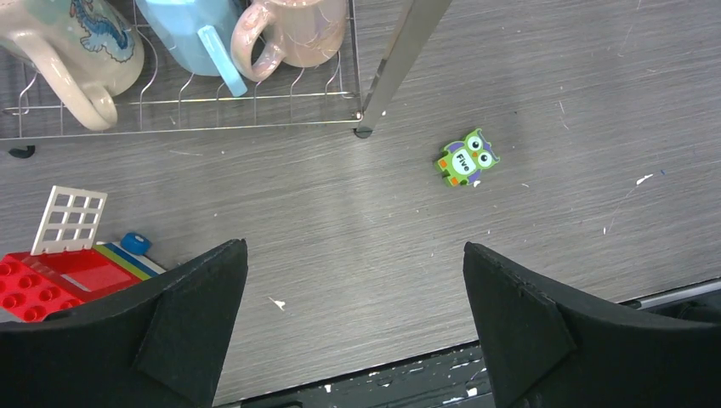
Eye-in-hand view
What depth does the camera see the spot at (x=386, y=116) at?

approximately 45.1 cm

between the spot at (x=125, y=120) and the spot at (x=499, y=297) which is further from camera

the spot at (x=125, y=120)

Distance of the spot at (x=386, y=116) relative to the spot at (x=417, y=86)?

approximately 5.6 cm

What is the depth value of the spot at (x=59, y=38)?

approximately 27.4 cm

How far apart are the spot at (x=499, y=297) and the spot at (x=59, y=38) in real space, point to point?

approximately 35.0 cm

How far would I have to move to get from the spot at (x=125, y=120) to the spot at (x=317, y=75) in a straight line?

approximately 22.7 cm

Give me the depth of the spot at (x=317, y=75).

approximately 44.2 cm

